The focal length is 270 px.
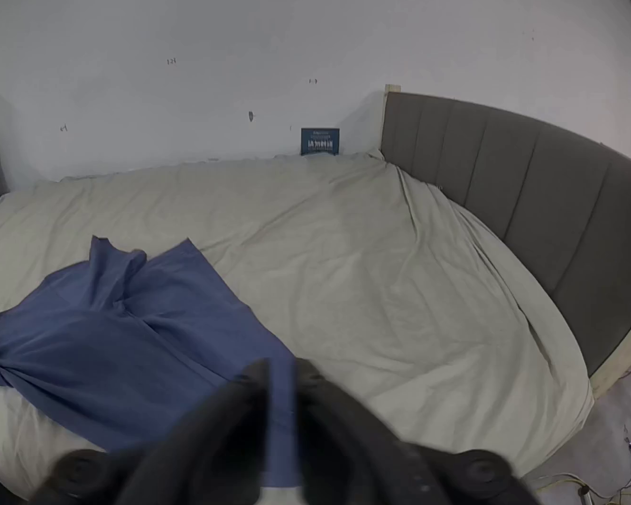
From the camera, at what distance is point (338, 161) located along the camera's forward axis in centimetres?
102.3

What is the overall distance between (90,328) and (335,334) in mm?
352

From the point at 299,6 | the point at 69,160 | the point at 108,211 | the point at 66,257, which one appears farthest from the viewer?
the point at 69,160

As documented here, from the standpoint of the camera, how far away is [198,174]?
0.86 meters

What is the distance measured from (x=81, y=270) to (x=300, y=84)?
1049 mm

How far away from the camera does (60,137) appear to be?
2.742 feet

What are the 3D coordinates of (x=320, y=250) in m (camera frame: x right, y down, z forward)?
(0.008, -0.003, 0.497)

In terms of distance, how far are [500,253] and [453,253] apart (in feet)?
0.33

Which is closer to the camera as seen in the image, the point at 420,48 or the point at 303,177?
the point at 303,177

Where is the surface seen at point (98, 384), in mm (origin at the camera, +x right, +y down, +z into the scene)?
(-256, 165, 228)

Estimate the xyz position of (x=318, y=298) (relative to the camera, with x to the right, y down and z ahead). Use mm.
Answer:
(5, 69, 404)

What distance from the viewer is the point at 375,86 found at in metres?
1.05

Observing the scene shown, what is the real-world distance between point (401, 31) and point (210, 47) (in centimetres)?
84.2

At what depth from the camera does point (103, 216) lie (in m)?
0.57

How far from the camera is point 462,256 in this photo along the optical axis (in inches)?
19.47

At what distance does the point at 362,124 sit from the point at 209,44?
2.497 ft

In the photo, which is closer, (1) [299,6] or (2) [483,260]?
(2) [483,260]

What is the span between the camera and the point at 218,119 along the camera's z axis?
101.4 centimetres

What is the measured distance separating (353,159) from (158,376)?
1.02m

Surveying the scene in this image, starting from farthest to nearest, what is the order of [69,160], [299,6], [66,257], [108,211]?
[69,160], [299,6], [108,211], [66,257]

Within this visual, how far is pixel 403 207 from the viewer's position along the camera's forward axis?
2.127 ft

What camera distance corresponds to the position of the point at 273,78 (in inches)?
38.03
